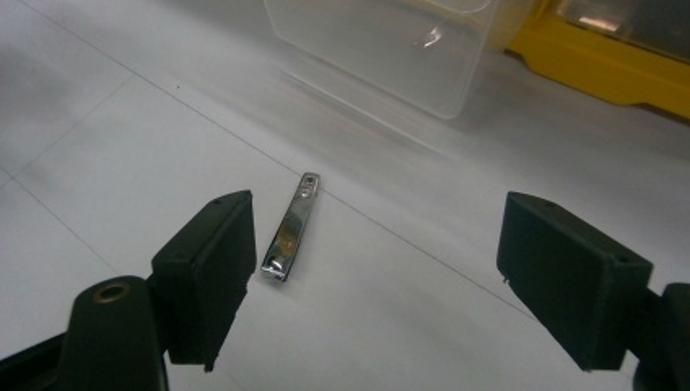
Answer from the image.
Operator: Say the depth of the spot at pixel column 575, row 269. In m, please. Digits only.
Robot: 0.074
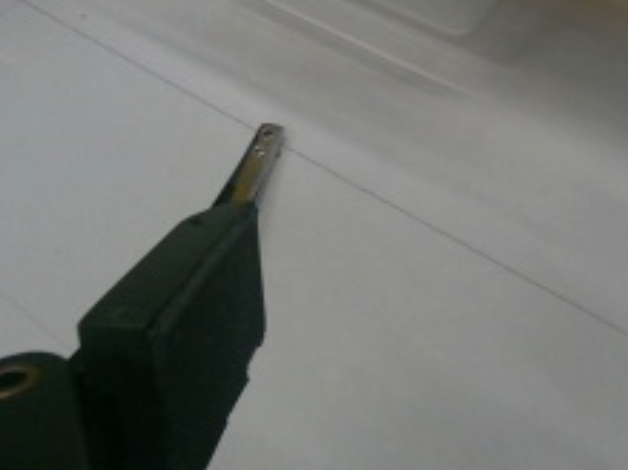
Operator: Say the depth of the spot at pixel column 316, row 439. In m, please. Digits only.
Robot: 0.174
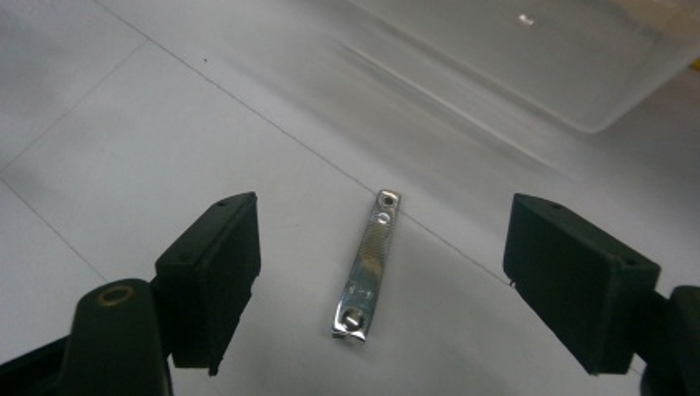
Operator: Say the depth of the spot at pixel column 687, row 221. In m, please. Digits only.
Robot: 0.134
